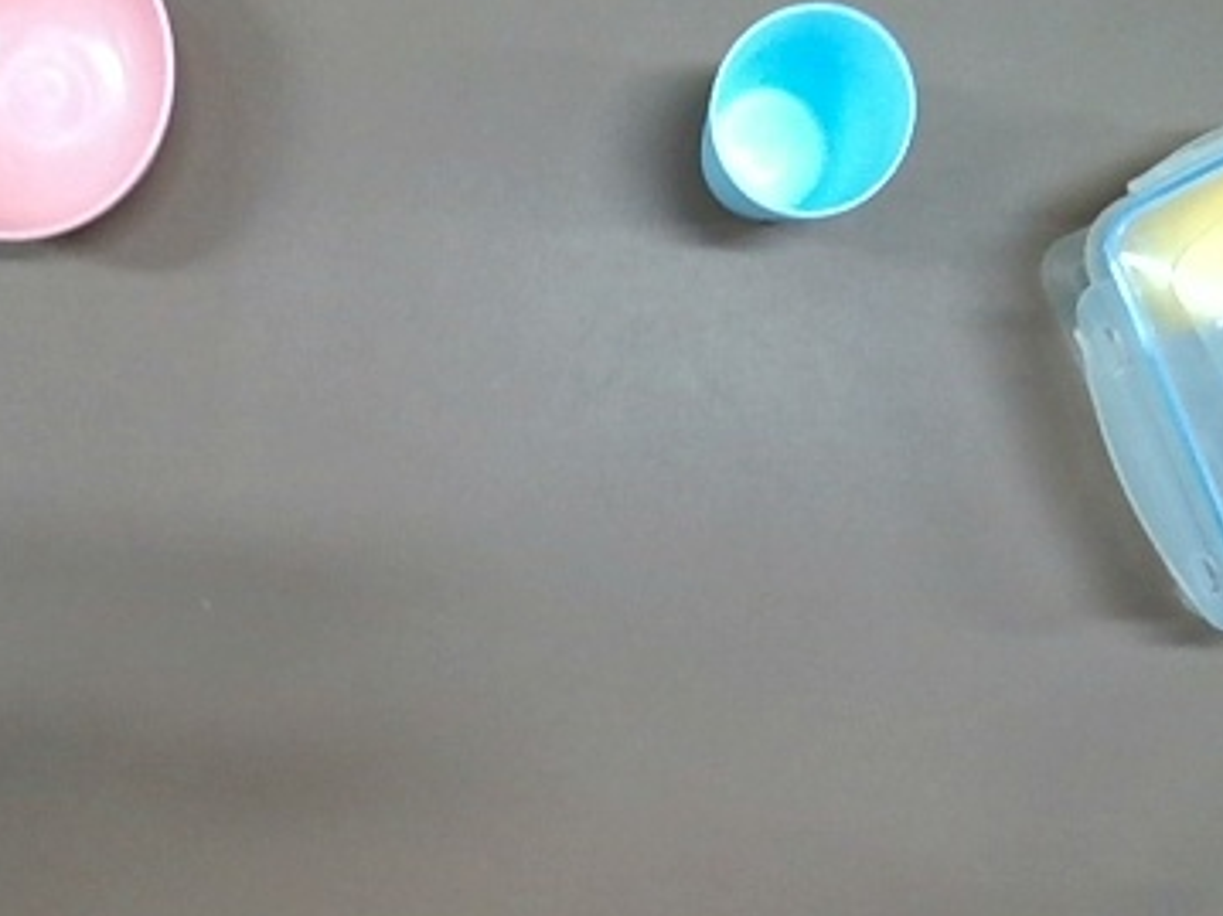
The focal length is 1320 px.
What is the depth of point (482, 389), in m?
0.586
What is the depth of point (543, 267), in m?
0.576
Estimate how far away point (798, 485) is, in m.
0.592
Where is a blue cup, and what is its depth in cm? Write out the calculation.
Pixel: (805, 114)
Edge pixels: (810, 5), (810, 219)
Span in pixels = 219 - 5 = 214 px
True span ≈ 8.6 cm
Distance from the camera = focal length · true span / span in pixels = 1320 · 8.6 / 214 = 53.0 cm
